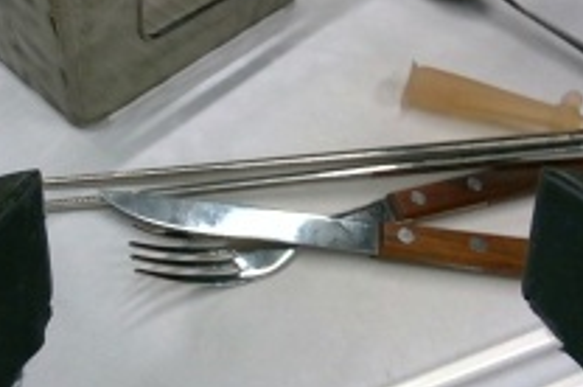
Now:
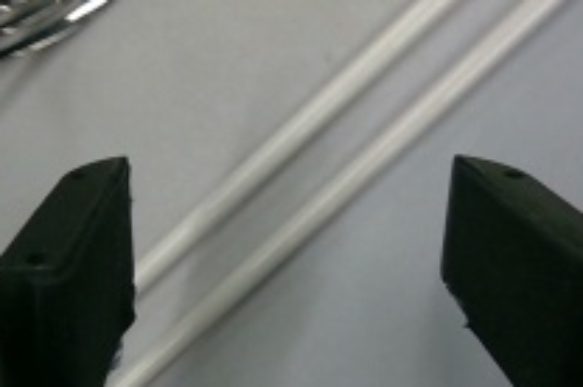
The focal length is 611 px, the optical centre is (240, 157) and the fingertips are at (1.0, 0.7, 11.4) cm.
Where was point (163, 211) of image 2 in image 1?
out of view
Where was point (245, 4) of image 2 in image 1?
[342, 316]
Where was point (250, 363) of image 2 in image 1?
out of view
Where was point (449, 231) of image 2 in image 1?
out of view
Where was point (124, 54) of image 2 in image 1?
[253, 313]
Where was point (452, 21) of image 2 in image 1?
[480, 384]
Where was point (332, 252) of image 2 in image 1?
out of view
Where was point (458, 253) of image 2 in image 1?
out of view
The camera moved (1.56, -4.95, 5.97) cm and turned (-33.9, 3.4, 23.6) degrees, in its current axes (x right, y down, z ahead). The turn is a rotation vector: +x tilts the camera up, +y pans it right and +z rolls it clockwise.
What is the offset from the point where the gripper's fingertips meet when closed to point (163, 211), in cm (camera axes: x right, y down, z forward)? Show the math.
Match in image 1: out of view, so can't triangulate
Estimated depth ≈ 14.6 cm
Right of the camera = (x − centre x) × depth / focal length = (163 − 240) × 14.6 / 611 = -1.8 cm
Down from the camera = (y − centre y) × depth / focal length = (211 − 157) × 14.6 / 611 = 1.3 cm
From the fingertips = (right, down, depth) − fingertips = (-1.8, 1.3, 14.6) − (1.0, 0.7, 11.4) = (-2.8, 0.6, 3.2) cm
Between the fingers? no
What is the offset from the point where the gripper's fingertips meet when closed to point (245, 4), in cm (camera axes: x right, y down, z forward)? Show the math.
Match in image 1: (342, 316)
Lens distortion: small
Without the rotation = (342, 316) rotated by (33.9, -3.4, -23.6) degrees = (288, -96)
Shift in y = -96 − 4 = -100 px
Pixels from centre = -96 − 157 = -253 px
Depth = (focal length × move down − pixels from centre × move ahead) / shift = (611 × (-4.95) − (-253) × 5.97) / (-100) = (-3024.45 − (-1510.41)) / (-100) = -1514.04 / (-100) = 15.1 cm
Right of the camera = (x − centre x) × depth / focal length = (245 − 240) × 15.1 / 611 = 0.1 cm
Down from the camera = (y − centre y) × depth / focal length = (4 − 157) × 15.1 / 611 = -3.8 cm
From the fingertips = (right, down, depth) − fingertips = (0.1, -3.8, 15.1) − (1.0, 0.7, 11.4) = (-0.9, -4.5, 3.7) cm
Between the fingers? no
